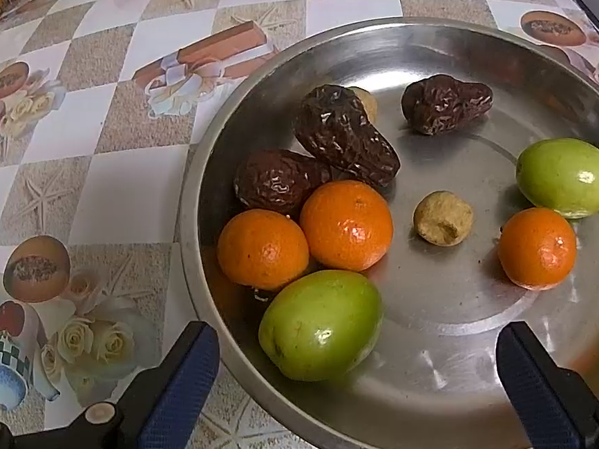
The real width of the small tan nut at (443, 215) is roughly 1.0 inches.
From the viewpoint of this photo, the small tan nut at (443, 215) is 7.1 inches away.
